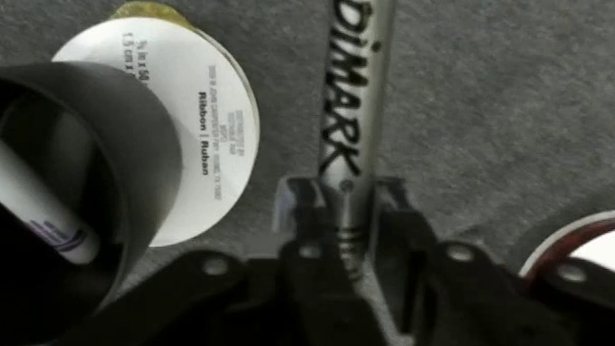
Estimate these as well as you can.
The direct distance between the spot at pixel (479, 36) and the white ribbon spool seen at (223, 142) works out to 120mm.
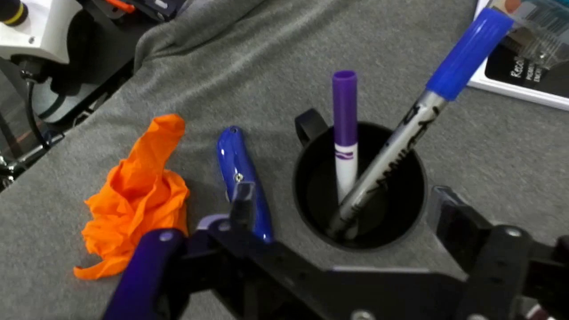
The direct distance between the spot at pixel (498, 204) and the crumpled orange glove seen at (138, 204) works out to 338mm.
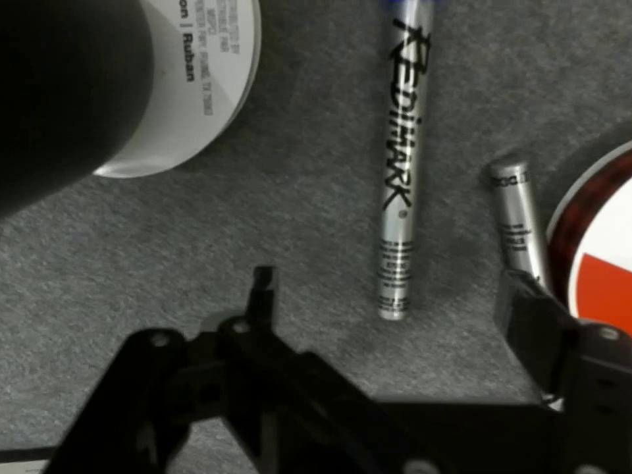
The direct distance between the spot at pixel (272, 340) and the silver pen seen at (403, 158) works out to 97mm.
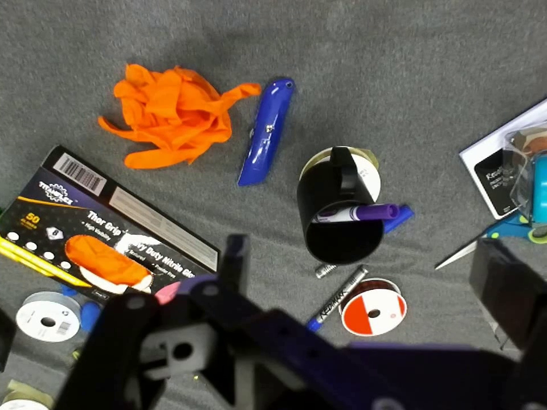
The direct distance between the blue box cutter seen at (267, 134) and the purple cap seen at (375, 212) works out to 167mm.
